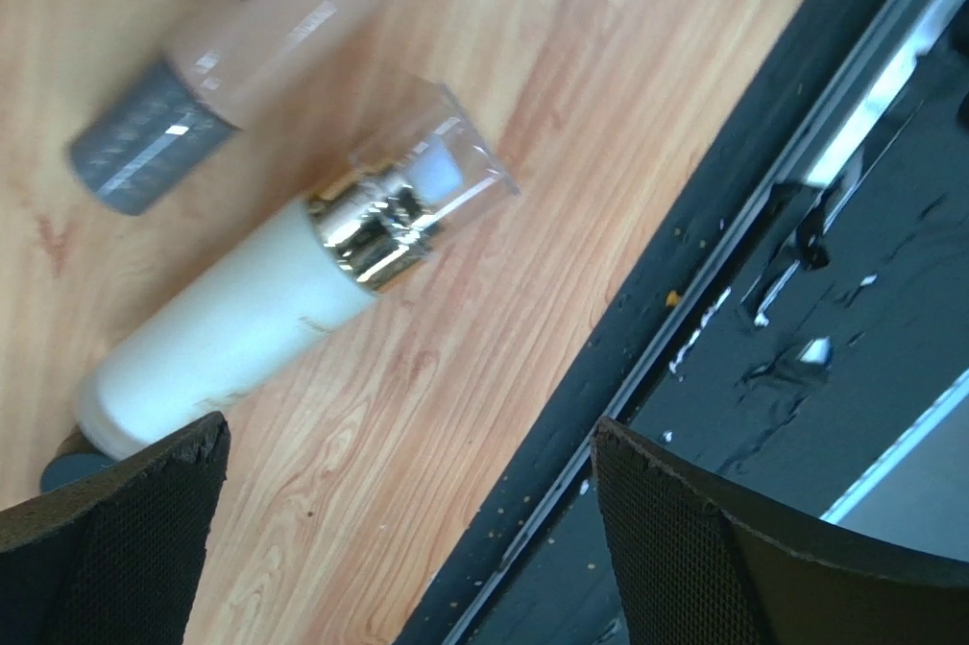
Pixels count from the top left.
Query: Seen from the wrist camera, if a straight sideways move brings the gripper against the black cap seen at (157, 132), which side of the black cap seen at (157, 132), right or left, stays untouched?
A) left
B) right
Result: A
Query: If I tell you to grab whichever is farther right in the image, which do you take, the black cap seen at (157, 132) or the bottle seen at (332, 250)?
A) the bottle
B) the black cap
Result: A
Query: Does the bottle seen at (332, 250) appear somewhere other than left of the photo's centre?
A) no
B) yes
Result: A
